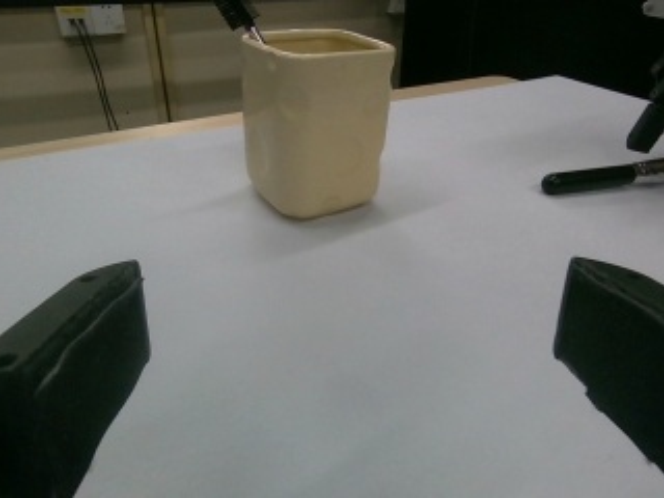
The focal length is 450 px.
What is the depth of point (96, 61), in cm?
127.4
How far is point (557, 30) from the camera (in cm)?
117.3
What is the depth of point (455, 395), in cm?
19.6
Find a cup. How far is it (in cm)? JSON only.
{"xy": [318, 90], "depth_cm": 25.7}
